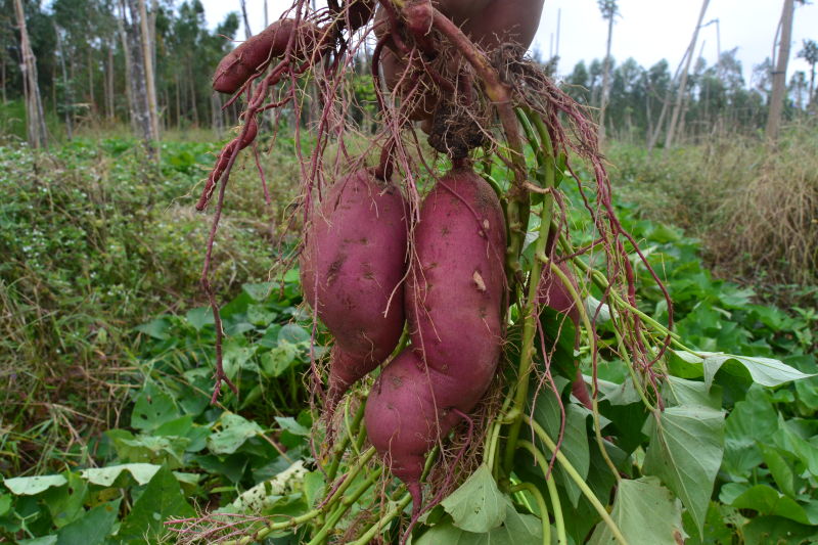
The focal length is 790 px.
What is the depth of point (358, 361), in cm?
56.5
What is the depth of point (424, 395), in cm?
52.7
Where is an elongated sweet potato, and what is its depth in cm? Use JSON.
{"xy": [445, 324], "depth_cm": 51.6}
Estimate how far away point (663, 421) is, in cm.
54.8
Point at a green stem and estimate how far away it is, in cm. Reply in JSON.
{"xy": [531, 312], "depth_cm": 52.4}
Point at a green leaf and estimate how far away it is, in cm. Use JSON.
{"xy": [687, 454], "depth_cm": 53.0}
